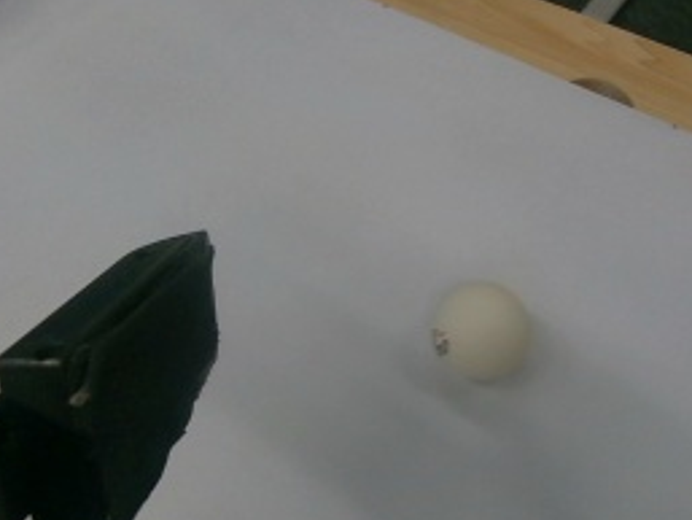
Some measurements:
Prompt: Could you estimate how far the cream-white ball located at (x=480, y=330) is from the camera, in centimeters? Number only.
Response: 22.8

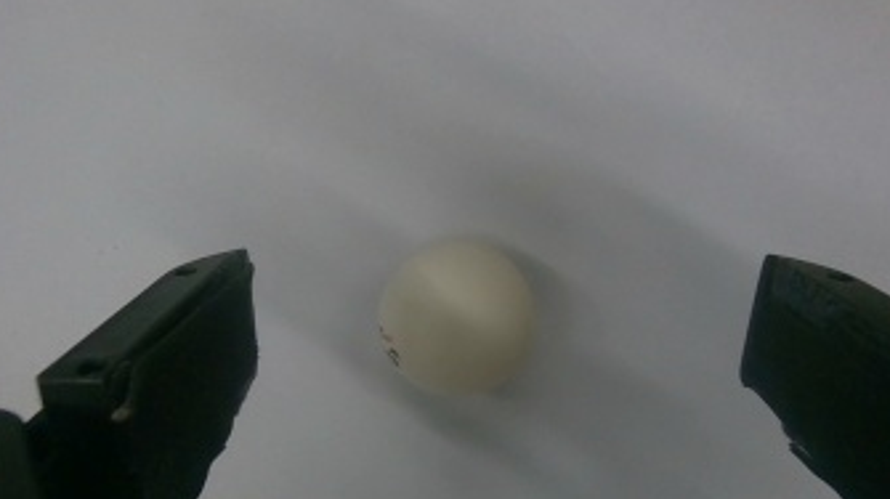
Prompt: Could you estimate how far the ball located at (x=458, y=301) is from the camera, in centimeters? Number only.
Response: 13.6

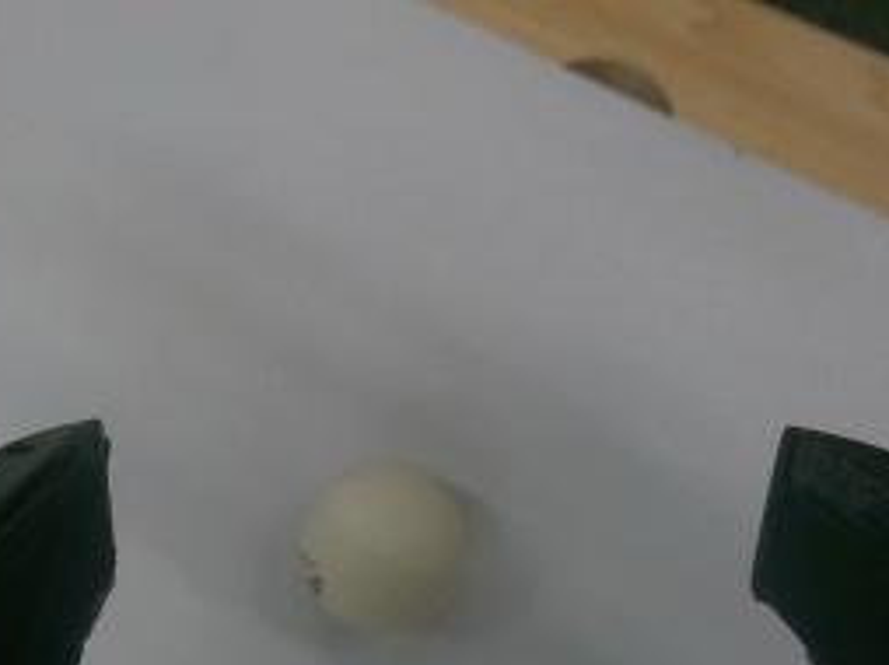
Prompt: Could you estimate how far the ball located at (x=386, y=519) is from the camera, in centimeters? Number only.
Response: 17.2

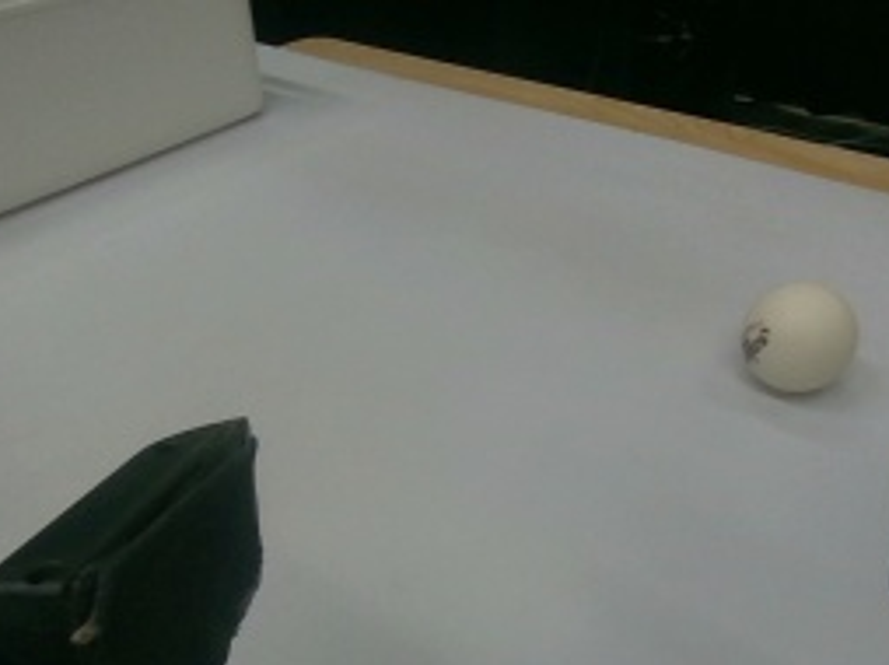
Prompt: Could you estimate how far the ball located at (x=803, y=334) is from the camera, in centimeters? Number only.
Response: 26.2

